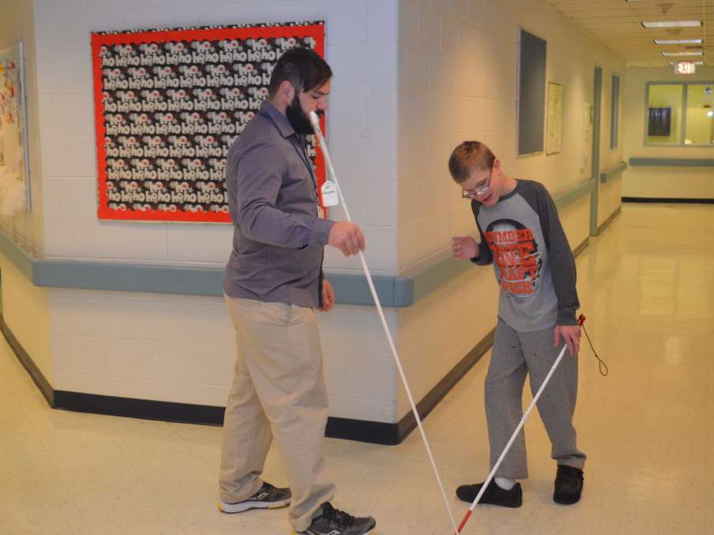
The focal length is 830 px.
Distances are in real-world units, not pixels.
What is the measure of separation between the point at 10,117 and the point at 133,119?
120 centimetres

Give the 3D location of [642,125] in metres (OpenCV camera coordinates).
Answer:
(5.73, -2.86, 16.72)

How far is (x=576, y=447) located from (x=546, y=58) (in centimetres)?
491

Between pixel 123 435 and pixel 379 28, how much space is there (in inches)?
88.0

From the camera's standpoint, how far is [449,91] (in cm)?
448

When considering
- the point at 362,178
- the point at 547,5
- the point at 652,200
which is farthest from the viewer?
the point at 652,200

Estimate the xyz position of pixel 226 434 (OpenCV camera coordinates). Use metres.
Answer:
(-0.49, 0.63, 3.12)

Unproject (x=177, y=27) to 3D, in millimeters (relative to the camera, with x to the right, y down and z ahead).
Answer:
(-846, -1133, 3899)

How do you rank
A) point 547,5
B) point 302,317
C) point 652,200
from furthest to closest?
point 652,200 > point 547,5 > point 302,317

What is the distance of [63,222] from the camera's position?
416 centimetres

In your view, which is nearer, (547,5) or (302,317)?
(302,317)

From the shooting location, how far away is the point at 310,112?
2.77 metres

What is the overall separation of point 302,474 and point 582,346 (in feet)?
10.7

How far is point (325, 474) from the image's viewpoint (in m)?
2.87

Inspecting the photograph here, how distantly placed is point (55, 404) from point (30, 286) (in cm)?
75

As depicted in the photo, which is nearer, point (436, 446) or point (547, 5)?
point (436, 446)

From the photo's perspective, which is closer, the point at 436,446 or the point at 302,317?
the point at 302,317

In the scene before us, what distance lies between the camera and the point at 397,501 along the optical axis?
128 inches

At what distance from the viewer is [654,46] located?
462 inches

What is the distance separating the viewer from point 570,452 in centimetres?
324

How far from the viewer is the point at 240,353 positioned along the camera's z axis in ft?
9.93

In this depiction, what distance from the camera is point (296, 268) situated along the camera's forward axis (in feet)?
9.27

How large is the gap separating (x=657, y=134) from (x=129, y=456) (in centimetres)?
1525
